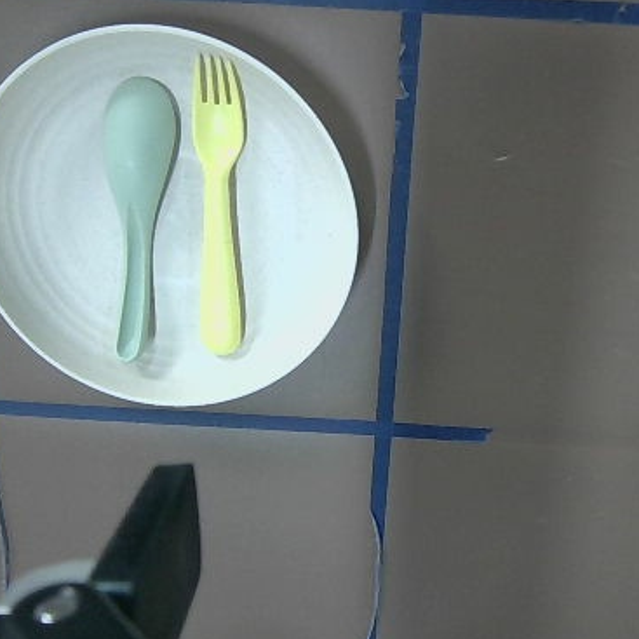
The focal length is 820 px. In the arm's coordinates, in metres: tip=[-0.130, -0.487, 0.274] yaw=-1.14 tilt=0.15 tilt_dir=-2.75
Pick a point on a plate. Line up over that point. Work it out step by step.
Plate: pixel (44, 237)
Spot straight below the gripper: (417, 170)
Offset right in the image ≈ -0.197 m
Offset up in the image ≈ -0.031 m
Image right, in the arm's axes = (cos(yaw), sin(yaw)) = (cos(-1.14), sin(-1.14)) = (0.418, -0.909)
Image up, in the arm's axes = (-sin(yaw), cos(yaw)) = (0.909, 0.418)
Move = offset right × image right + offset up × image up = -0.197 × (0.418, -0.909) + (-0.031) × (0.909, 0.418) = (-0.111, 0.166) m
Goal = tip + move = (-0.130, -0.487) + (-0.111, 0.166) = (-0.241, -0.321) m
Distance to move = √((-0.111)² + 0.166²) = 0.200 m
Lined up before the move (within 0.02 m)? 0.200 ≥ 0.02, so no
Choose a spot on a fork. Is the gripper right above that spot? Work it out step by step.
Fork: pixel (218, 98)
Spot straight below the gripper: (417, 170)
Offset right in the image ≈ -0.097 m
Offset up in the image ≈ 0.040 m
Image right, in the arm's axes = (cos(yaw), sin(yaw)) = (cos(-1.14), sin(-1.14)) = (0.418, -0.909)
Image up, in the arm's axes = (-sin(yaw), cos(yaw)) = (0.909, 0.418)
Move = offset right × image right + offset up × image up = -0.097 × (0.418, -0.909) + 0.040 × (0.909, 0.418) = (-0.004, 0.105) m
Goal = tip + move = (-0.130, -0.487) + (-0.004, 0.105) = (-0.134, -0.382) m
Distance to move = √((-0.004)² + 0.105²) = 0.105 m
Lined up (within 0.02 m)? 0.105 ≥ 0.02, so no
